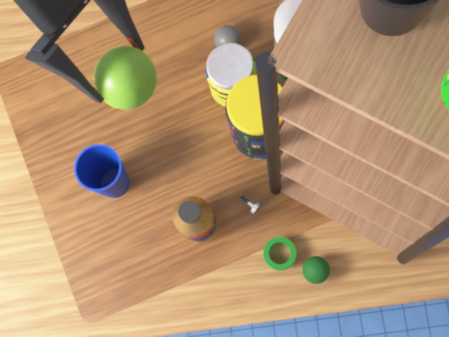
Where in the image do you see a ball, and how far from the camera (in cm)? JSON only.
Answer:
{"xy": [316, 269], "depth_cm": 106.5}

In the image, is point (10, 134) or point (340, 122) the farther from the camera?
point (10, 134)

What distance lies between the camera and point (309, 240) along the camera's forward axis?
1.11 m

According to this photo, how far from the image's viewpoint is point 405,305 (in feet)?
6.41

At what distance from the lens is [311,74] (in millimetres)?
606

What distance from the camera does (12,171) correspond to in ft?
3.85

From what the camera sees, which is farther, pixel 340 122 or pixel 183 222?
pixel 183 222

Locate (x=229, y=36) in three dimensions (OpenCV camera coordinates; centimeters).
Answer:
(0.7, -20.1, 114.7)

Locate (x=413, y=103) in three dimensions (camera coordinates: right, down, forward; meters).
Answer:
(0.148, -0.051, 0.594)

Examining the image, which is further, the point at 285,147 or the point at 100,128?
the point at 100,128

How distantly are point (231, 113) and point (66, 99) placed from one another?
1.034ft

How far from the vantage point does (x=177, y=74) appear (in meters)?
1.19

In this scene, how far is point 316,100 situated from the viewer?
0.74 metres

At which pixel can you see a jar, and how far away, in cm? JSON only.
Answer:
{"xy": [228, 69], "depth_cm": 107.3}

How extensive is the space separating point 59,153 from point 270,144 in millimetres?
453

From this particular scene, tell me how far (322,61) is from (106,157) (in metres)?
0.56

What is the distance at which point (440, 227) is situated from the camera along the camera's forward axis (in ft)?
2.59

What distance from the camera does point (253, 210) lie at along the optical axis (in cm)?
111.3

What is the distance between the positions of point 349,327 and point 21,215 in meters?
1.07
